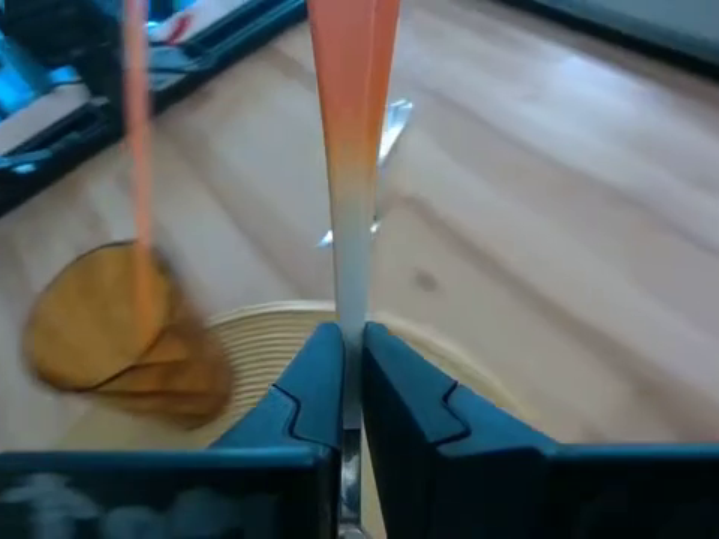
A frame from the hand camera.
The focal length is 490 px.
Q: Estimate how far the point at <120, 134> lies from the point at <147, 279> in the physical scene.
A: 325 mm
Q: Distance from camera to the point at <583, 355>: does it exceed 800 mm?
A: no
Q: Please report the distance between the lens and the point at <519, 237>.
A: 357 mm
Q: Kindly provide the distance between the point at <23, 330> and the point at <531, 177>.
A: 435 mm
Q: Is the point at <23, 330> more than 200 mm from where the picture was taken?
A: yes
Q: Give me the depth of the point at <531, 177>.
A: 384 mm
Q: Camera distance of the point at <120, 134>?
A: 516 mm
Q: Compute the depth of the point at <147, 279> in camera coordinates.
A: 269 mm
